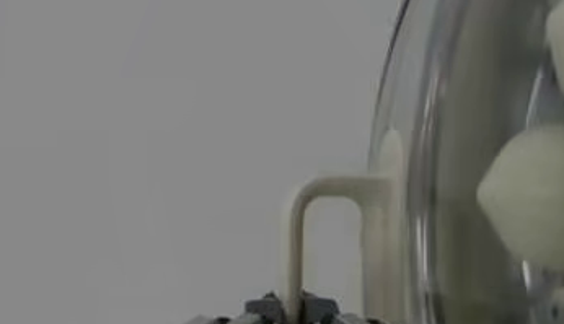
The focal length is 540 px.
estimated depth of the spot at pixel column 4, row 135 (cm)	49.8
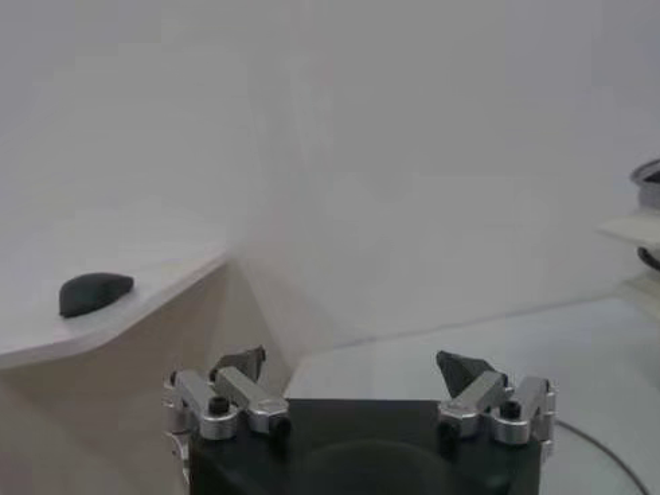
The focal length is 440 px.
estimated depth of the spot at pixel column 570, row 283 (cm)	67.1
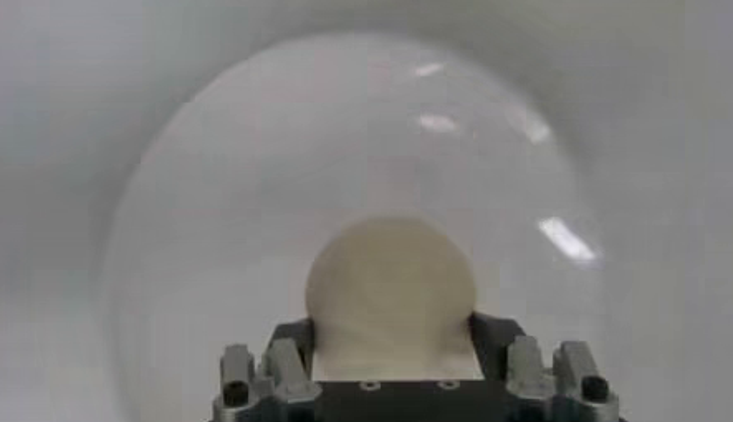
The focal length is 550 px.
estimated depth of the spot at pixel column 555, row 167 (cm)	35.7
